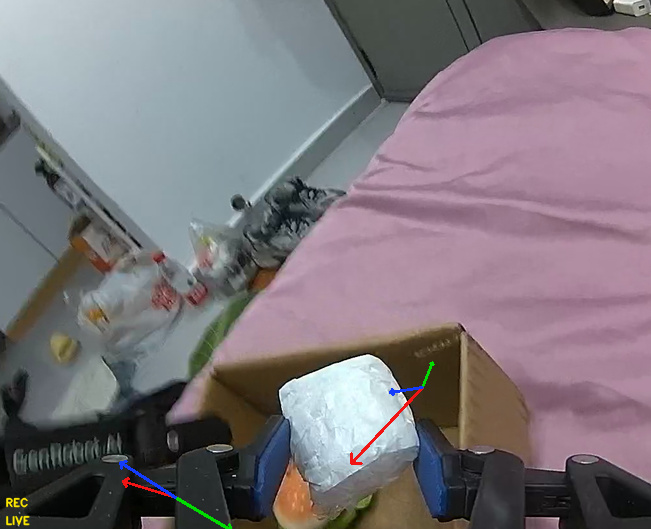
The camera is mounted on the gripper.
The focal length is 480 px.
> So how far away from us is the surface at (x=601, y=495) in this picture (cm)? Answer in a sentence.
Its depth is about 6.7 cm.
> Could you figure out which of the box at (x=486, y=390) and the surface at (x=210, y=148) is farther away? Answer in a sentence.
The surface at (x=210, y=148) is more distant.
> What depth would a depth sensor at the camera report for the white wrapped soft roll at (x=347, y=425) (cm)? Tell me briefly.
Roughly 12.6 cm.
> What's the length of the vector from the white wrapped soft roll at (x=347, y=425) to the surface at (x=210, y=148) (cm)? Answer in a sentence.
It comes to 132.6 cm.
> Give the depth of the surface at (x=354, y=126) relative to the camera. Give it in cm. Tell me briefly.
162.4 cm, roughly.
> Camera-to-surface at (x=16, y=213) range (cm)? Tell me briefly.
Somewhere near 201.9 cm.
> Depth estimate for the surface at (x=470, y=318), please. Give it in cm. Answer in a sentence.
The camera is 30.7 cm from the surface at (x=470, y=318).
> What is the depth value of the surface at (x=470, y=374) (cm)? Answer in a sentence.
I'd estimate 18.1 cm.
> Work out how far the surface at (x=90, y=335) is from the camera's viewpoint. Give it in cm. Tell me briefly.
Depth: 126.4 cm.
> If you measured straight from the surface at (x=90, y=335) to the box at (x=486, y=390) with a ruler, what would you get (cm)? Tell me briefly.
Approximately 131.4 cm.
